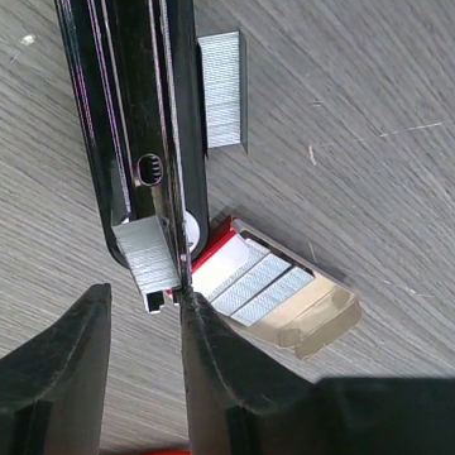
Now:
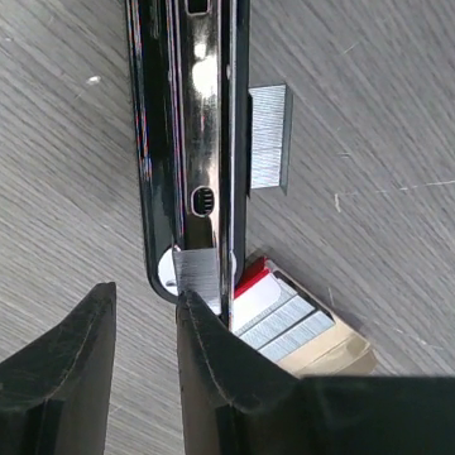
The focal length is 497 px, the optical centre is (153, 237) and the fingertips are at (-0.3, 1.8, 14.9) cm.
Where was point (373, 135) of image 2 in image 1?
[346, 79]
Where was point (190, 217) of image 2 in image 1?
[138, 186]
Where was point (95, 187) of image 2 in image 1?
[47, 156]
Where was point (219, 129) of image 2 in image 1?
[159, 90]
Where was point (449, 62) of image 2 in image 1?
out of view
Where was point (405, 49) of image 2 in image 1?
out of view
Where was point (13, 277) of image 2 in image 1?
out of view
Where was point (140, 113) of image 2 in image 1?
[77, 75]
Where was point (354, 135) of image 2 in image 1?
[325, 81]
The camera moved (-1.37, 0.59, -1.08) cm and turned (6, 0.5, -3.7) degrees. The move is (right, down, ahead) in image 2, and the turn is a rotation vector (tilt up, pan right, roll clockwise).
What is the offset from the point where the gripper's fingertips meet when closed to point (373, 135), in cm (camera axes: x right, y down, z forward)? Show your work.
Match in image 1: (346, 79)
Lens distortion: small
With the camera's turn undone = (346, 79) rotated by (-6, -0.5, 3.7) degrees = (344, 147)
Parallax in x = 344 - 373 = -29 px
Pixels from centre = 344 - 153 = 191 px
Depth = (focal length * move right - pixels from centre * move ahead) / parallax = (497 * (-1.37) - 191 * (-1.08)) / (-29) = (-680.89 - (-206.28)) / (-29) = -474.61 / (-29) = 16.4 cm
Right of the camera = (x - centre x) * depth / focal length = (373 - 153) * 16.4 / 497 = 7.3 cm
Down from the camera = (y - centre y) * depth / focal length = (135 - 237) * 16.4 / 497 = -3.4 cm
From the fingertips = (right, down, depth) - fingertips = (7.3, -3.4, 16.4) - (-0.3, 1.8, 14.9) = (7.6, -5.2, 1.5) cm
Between the fingers? no
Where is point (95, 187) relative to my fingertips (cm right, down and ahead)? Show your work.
Match in image 1: (47, 156)
Lens distortion: small
With the camera's turn undone = (47, 156) rotated by (-6, -0.5, 3.7) degrees = (48, 202)
Parallax in x = 48 - 95 = -47 px
Pixels from centre = 48 - 153 = -105 px
Depth = (focal length * move right - pixels from centre * move ahead) / parallax = (497 * (-1.37) - (-105) * (-1.08)) / (-47) = (-680.89 - 113.4) / (-47) = -794.29 / (-47) = 16.9 cm
Right of the camera = (x - centre x) * depth / focal length = (95 - 153) * 16.9 / 497 = -2.0 cm
Down from the camera = (y - centre y) * depth / focal length = (187 - 237) * 16.9 / 497 = -1.7 cm
From the fingertips = (right, down, depth) - fingertips = (-2.0, -1.7, 16.9) - (-0.3, 1.8, 14.9) = (-1.7, -3.5, 2.0) cm
Between the fingers? no
